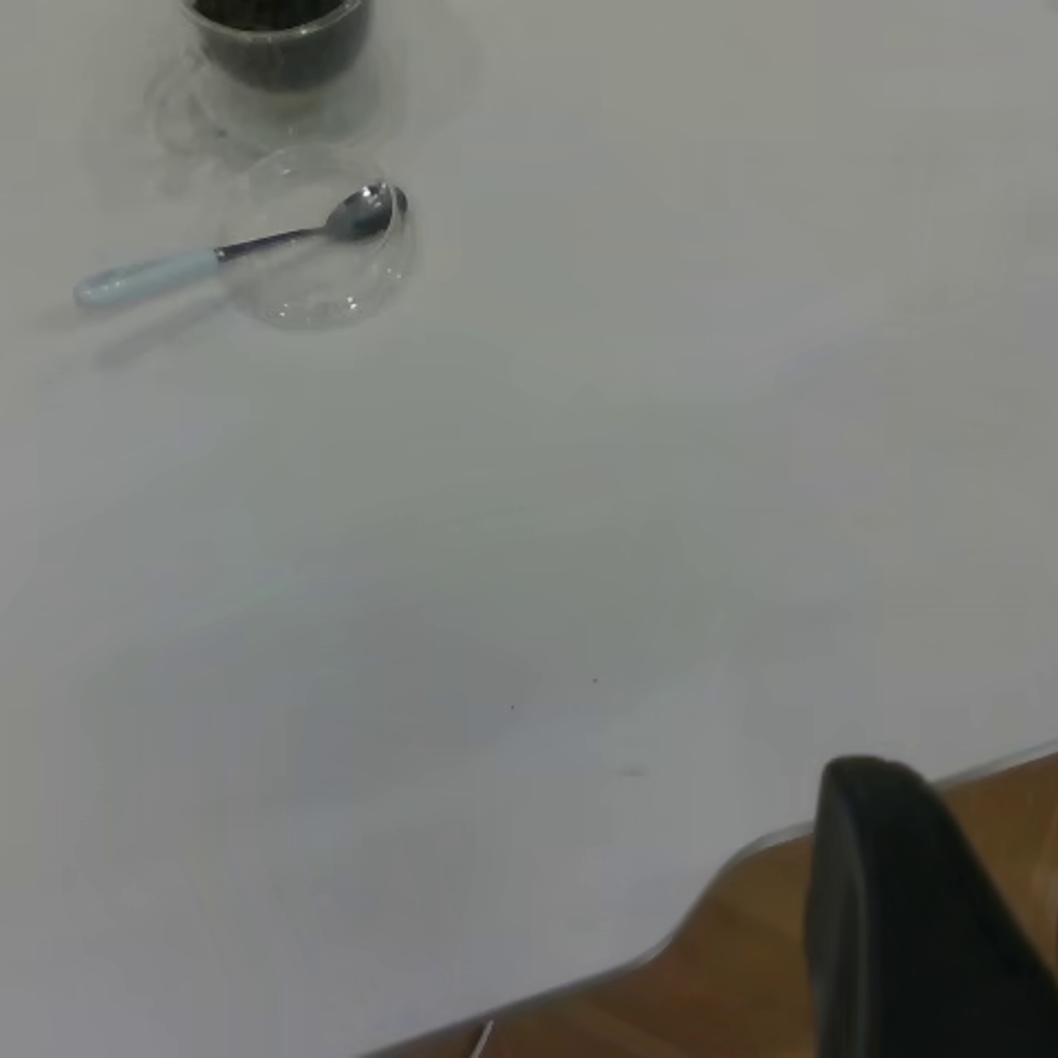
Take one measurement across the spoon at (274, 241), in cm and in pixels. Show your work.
Physical size ≈ 14.9 cm
Edge pixels: (79, 305), (406, 199)
Size in pixels = √((406 - 79)² + (305 - 199)²) = 344 px
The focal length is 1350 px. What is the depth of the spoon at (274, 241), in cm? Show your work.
Depth = focal length · physical size / size in pixels = 1350 · 14.9 / 344 = 58.5 cm
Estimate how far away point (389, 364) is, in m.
0.562
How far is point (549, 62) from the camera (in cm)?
62.6
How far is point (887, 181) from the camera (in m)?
0.585
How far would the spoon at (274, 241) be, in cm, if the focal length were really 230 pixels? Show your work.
Depth = focal length · physical size / size in pixels = 230 · 14.9 / 344 = 10.0 cm
